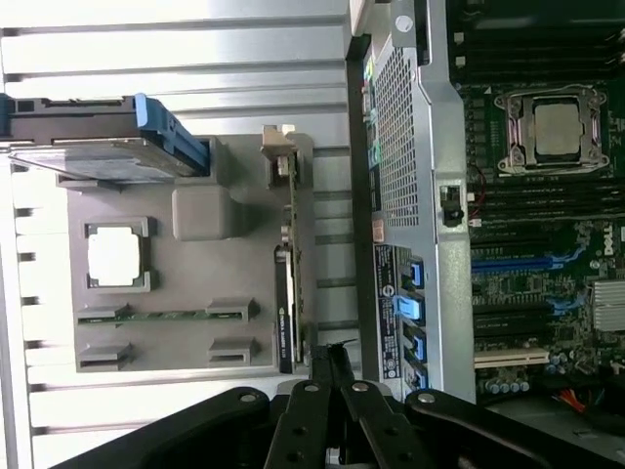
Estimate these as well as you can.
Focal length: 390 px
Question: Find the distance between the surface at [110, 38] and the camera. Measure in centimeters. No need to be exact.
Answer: It's roughly 35 cm from the lens.

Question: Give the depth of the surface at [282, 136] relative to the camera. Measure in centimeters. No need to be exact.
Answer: 23 cm or so.

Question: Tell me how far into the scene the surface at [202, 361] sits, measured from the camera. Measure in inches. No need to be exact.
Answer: Looks like 14 in.

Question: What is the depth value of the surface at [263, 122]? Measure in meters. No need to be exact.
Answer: About 0.35 m.

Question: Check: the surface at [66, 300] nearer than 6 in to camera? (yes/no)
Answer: no

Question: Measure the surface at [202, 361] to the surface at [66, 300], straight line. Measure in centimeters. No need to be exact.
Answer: About 14 cm.

